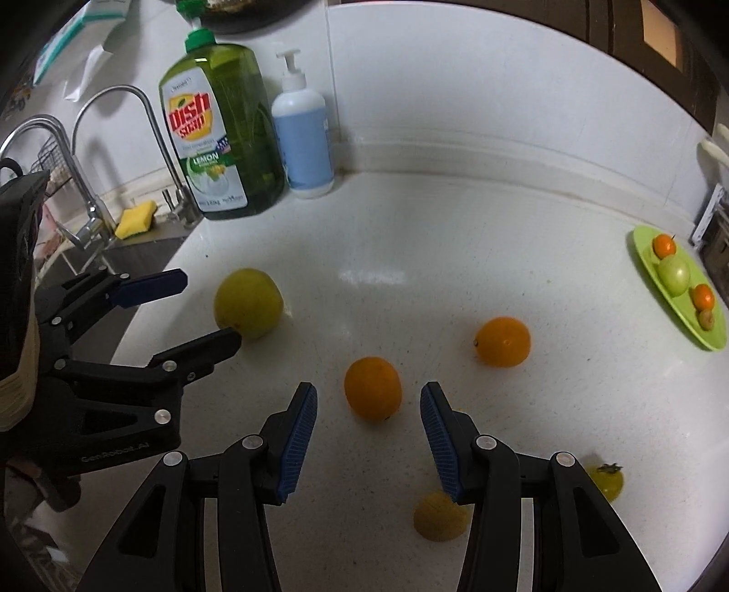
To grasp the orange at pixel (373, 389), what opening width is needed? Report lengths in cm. 3.0
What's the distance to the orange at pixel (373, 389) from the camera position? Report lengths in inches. 5.6
